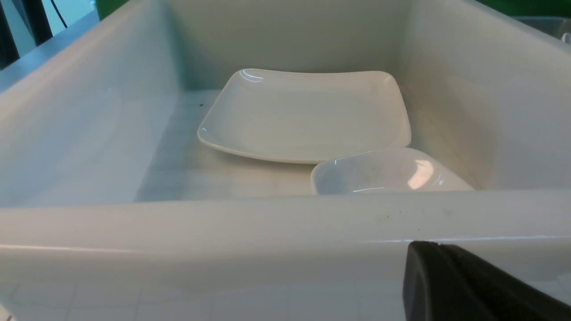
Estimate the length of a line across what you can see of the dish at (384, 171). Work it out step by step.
Actual span ~ 11.7 cm
Edge pixels: (312, 172), (448, 168)
Apparent span = sqrt((448 - 312)**2 + (172 - 168)**2) = 136 px
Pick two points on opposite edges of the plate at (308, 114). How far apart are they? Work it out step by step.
Actual span ~ 23.7 cm
Edge pixels: (206, 114), (408, 118)
Apparent span = sqrt((408 - 206)**2 + (118 - 114)**2) = 202 px
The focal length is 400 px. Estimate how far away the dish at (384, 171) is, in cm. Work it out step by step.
Depth = focal length * actual span / apparent span = 400 * 11.7 / 136 = 34.4 cm
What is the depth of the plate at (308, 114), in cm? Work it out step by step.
Depth = focal length * actual span / apparent span = 400 * 23.7 / 202 = 46.9 cm
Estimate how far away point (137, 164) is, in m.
0.386
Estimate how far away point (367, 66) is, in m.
0.600
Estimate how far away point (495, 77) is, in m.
0.369
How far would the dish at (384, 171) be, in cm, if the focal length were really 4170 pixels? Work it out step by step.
Depth = focal length * actual span / apparent span = 4170 * 11.7 / 136 = 358.7 cm
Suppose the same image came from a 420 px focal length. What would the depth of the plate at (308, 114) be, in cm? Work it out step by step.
Depth = focal length * actual span / apparent span = 420 * 23.7 / 202 = 49.3 cm
